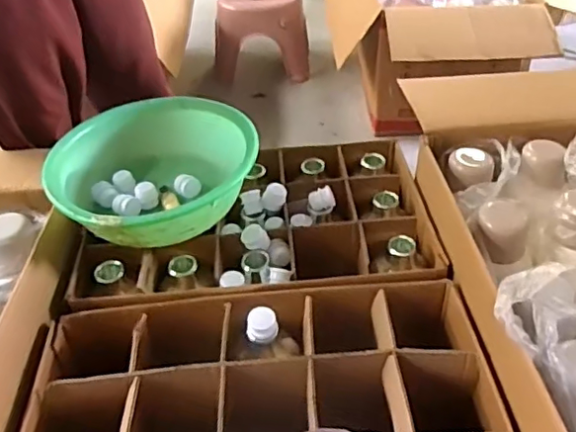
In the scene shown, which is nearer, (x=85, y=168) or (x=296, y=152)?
(x=85, y=168)

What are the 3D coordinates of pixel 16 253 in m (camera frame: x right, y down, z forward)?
(-0.441, 0.058, 0.958)

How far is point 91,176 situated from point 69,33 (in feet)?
0.886

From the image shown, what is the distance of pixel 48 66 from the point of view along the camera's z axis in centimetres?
107.3

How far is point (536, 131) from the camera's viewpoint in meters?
1.062

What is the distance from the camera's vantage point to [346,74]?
203.1 cm

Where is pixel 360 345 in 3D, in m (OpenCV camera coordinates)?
(0.110, 0.194, 0.901)

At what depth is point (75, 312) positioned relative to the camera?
877 mm

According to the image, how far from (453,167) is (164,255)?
532mm

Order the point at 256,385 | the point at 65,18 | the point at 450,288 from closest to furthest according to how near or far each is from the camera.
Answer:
the point at 256,385
the point at 450,288
the point at 65,18

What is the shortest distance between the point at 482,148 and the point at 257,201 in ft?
1.400

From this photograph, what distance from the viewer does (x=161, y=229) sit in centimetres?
91.2

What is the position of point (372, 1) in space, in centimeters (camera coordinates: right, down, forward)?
(24.4, -61.5, 161.1)

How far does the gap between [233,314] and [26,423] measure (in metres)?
0.294

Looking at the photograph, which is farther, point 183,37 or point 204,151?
point 183,37

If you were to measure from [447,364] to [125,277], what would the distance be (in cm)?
50.4

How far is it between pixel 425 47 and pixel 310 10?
51.41 inches

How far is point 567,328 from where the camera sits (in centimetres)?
77.2

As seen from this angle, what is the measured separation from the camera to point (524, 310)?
741 mm

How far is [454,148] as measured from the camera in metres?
1.071

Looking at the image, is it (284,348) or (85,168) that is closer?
(284,348)

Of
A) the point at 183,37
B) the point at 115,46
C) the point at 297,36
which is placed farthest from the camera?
the point at 297,36

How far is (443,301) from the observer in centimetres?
91.2
